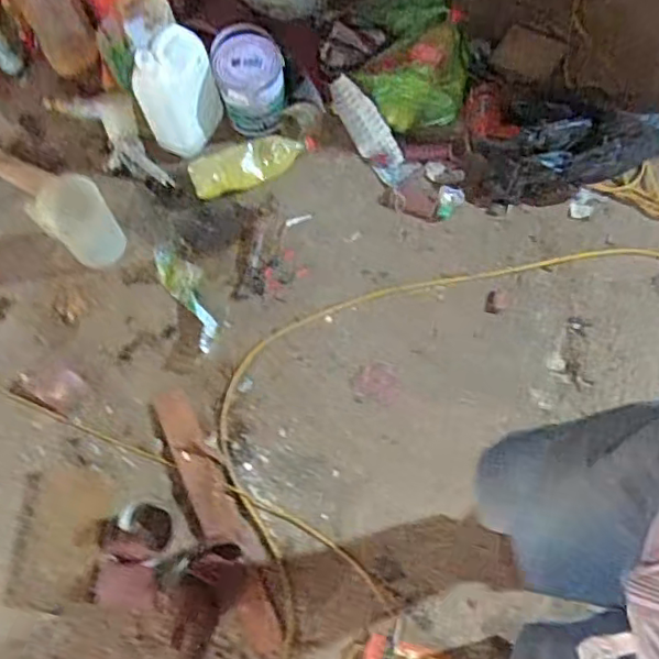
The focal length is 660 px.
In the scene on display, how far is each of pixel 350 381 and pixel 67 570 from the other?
0.69 meters

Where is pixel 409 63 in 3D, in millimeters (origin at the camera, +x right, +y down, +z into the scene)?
(202, -667, 1650)

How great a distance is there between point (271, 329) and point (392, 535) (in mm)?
520

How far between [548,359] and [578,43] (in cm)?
95.7

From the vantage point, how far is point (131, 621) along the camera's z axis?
4.209 feet

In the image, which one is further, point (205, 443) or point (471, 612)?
point (205, 443)

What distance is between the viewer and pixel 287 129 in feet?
5.57

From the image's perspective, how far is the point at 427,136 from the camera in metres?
1.66

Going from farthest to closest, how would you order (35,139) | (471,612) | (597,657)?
(35,139) > (471,612) > (597,657)

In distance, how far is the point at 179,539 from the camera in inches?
52.04

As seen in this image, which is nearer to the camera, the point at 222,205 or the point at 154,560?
the point at 154,560

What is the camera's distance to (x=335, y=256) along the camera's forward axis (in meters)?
1.57

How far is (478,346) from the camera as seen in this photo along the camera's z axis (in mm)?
1467

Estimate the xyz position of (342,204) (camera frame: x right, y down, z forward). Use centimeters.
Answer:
(3.3, -31.3, 164.2)

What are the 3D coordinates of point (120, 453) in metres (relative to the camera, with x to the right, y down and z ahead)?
(-0.453, 0.270, 1.421)

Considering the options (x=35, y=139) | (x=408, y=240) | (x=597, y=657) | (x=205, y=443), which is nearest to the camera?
(x=597, y=657)

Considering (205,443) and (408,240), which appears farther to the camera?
(408,240)

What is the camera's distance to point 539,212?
1.58 metres

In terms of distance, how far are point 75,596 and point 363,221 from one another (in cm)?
103.4

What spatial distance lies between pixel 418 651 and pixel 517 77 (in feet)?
4.57

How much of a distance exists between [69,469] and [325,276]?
70.9cm

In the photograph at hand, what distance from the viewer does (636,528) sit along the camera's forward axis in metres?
0.58

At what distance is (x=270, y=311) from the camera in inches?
59.71
